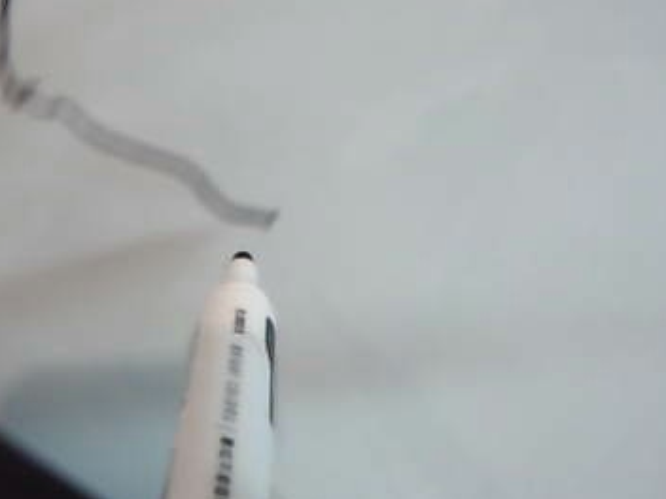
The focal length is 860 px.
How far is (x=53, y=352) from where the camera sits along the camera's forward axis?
0.262 meters

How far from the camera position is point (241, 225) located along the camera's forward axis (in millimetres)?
204

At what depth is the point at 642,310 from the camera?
0.173m

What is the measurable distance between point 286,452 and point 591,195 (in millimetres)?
117

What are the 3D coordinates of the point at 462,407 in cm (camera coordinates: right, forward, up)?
(3.0, 20.4, -3.7)

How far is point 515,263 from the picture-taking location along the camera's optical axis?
17.9cm

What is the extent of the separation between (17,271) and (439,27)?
15.1 centimetres

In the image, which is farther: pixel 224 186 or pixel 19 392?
pixel 19 392

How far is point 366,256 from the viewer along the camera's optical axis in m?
0.194

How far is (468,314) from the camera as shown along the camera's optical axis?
19.1 cm

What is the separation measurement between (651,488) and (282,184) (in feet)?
0.340

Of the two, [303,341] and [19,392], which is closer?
[303,341]

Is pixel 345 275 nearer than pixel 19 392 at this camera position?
Yes

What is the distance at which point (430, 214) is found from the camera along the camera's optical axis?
0.182 m

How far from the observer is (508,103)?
0.162 metres

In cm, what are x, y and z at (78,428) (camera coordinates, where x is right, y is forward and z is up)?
(-8.2, 27.6, -5.8)

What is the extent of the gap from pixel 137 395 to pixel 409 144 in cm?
12.7

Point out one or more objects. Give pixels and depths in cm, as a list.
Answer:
- slim white plastic marker pen (222, 488): 10.5 cm
